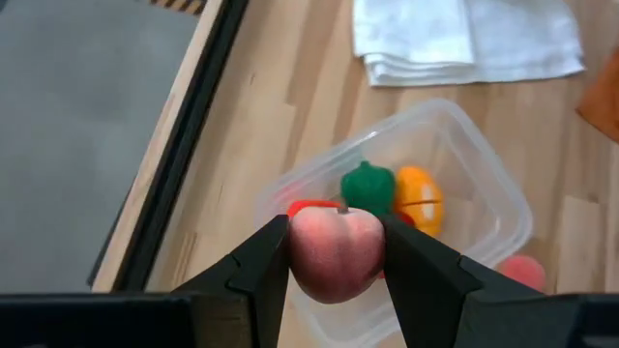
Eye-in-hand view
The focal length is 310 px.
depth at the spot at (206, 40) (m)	0.31
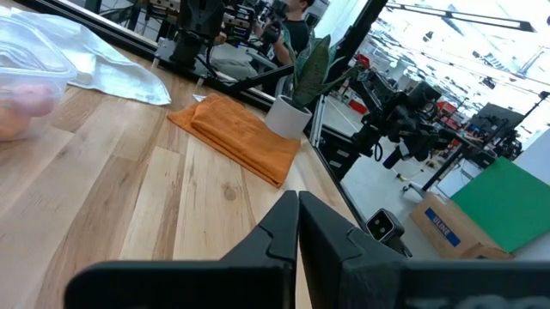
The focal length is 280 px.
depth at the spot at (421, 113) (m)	0.80
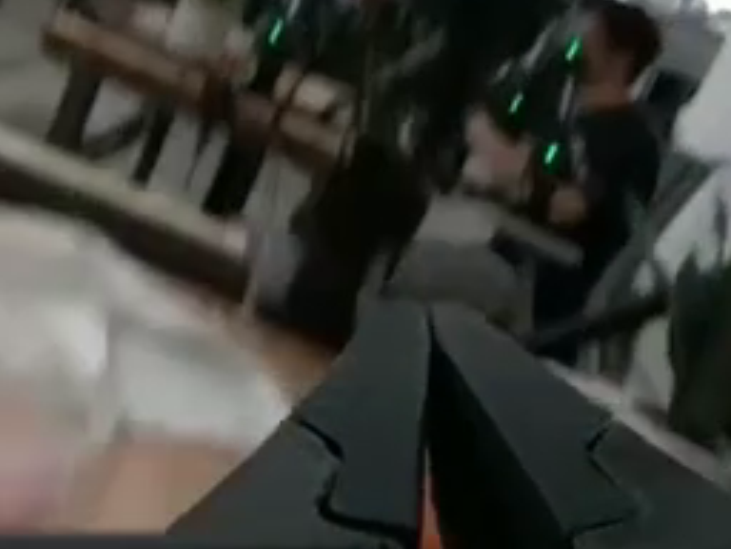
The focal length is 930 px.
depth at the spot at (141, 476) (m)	0.48
